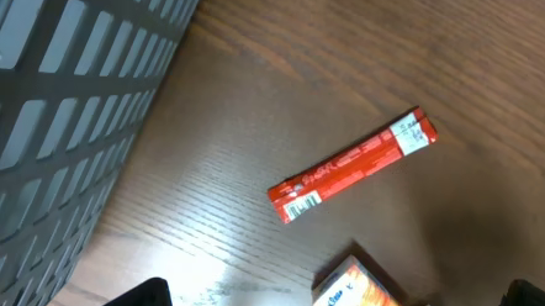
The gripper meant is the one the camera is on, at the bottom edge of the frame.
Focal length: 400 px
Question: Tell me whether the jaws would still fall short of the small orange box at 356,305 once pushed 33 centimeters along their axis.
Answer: No.

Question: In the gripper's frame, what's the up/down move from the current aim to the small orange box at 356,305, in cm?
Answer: Down by 20.1 centimeters.

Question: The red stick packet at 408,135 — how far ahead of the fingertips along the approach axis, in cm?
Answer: 26.0 centimeters.

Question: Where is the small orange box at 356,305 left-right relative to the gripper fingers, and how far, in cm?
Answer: Right by 2.1 centimeters.

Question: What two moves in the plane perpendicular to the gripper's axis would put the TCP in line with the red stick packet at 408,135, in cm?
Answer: Right by 6.7 centimeters, down by 6.6 centimeters.

